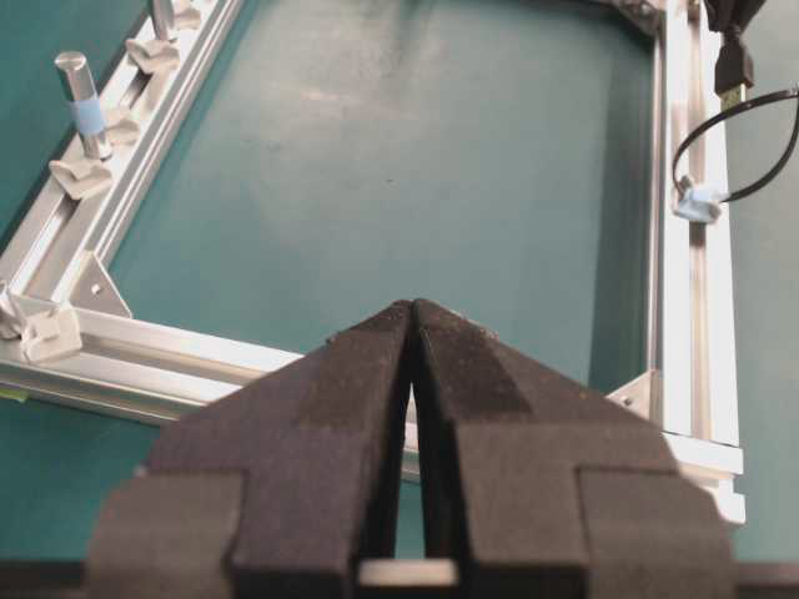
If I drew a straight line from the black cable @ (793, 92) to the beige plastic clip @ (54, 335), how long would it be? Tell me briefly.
~0.298 m
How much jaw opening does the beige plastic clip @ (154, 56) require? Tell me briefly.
Probably around 0.024 m.
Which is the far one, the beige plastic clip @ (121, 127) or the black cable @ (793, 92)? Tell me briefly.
The beige plastic clip is farther.
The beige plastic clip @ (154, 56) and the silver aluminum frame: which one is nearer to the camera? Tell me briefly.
The silver aluminum frame is in front.
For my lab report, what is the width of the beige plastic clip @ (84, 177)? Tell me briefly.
My estimate is 0.022 m.
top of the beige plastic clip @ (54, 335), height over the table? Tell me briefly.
It reaches 0.033 m.
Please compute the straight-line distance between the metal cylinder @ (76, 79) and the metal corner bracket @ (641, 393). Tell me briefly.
Roughly 0.256 m.
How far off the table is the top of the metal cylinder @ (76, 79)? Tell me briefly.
Its top is 0.081 m up.
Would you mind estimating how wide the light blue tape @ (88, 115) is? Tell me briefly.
Somewhere near 0.012 m.
